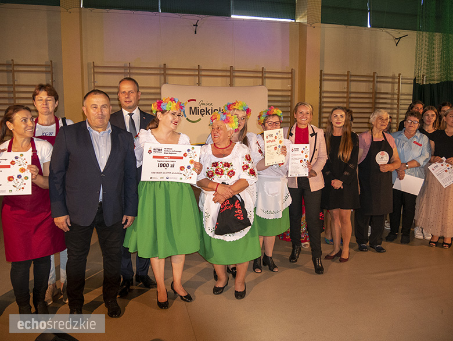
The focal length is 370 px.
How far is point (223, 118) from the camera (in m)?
2.986
